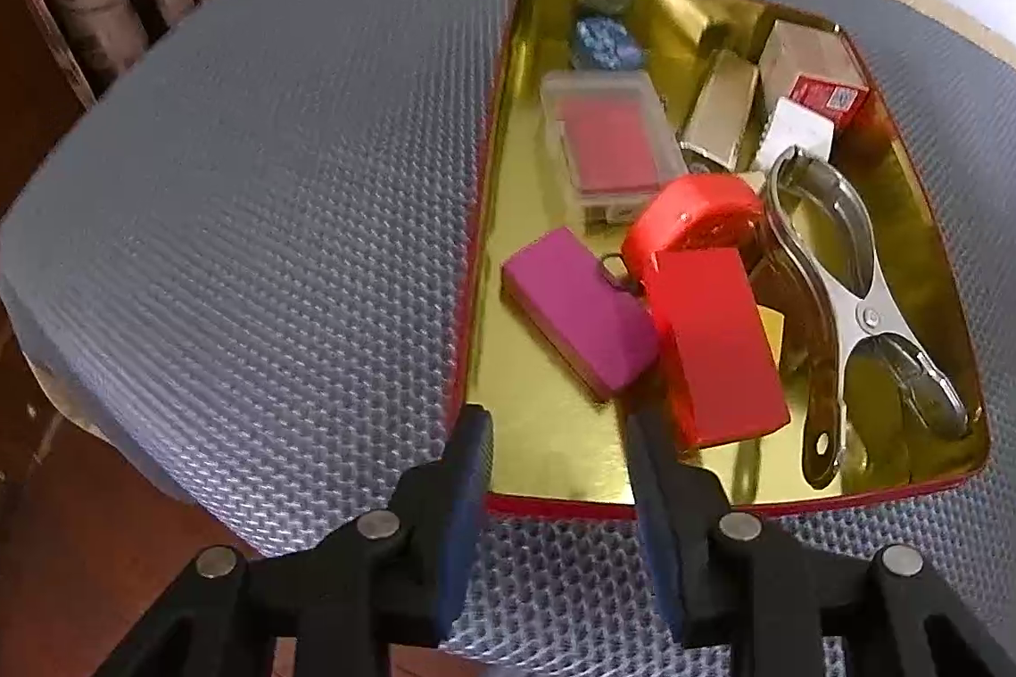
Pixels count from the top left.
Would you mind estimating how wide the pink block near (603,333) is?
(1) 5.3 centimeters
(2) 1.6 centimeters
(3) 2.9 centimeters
(3) 2.9 centimeters
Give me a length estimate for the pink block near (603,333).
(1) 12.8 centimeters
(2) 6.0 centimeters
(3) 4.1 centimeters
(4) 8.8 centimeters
(2) 6.0 centimeters
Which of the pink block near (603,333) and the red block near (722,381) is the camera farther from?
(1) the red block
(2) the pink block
(2) the pink block
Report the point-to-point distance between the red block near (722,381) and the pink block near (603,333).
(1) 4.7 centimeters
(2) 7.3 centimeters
(1) 4.7 centimeters
